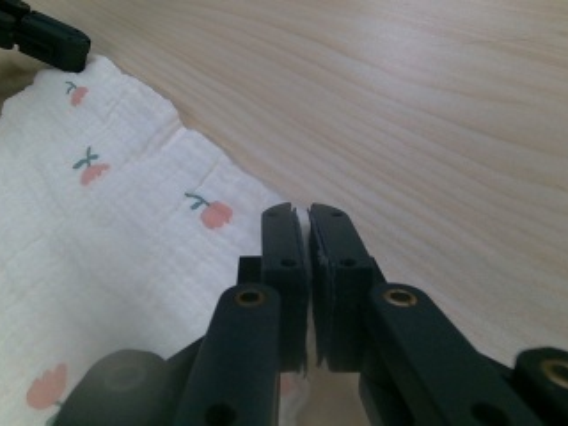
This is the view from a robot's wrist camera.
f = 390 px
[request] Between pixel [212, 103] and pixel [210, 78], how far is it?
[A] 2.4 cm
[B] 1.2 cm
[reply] A
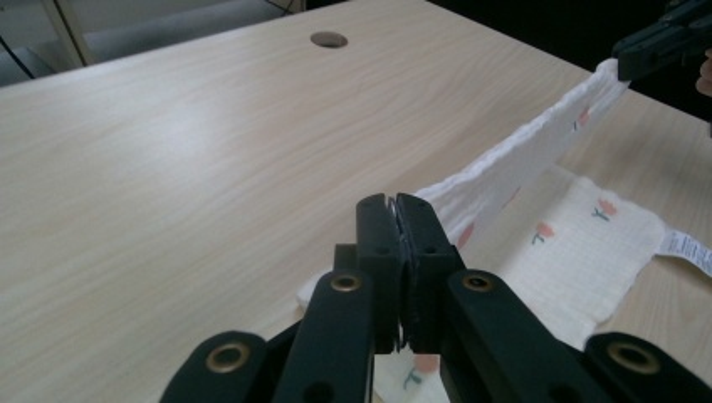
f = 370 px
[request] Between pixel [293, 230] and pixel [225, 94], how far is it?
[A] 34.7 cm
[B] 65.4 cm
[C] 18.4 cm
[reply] C
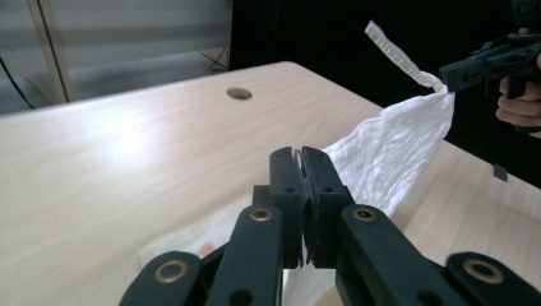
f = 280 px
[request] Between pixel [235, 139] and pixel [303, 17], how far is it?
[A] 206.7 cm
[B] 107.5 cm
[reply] B
